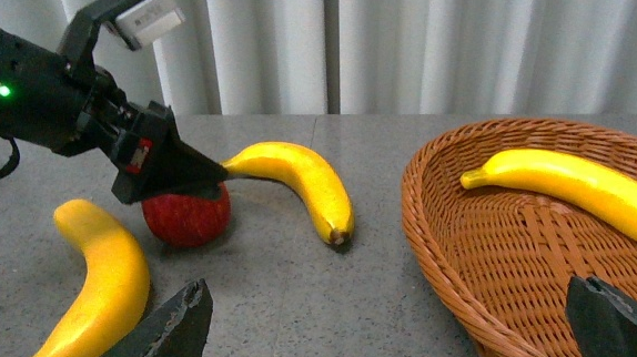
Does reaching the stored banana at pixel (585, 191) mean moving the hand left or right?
right
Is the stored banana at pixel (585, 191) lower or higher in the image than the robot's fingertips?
higher
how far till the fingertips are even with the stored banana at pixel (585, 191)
0.247 m
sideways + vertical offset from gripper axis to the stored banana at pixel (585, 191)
right by 0.199 m, then down by 0.117 m
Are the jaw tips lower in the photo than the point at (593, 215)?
yes
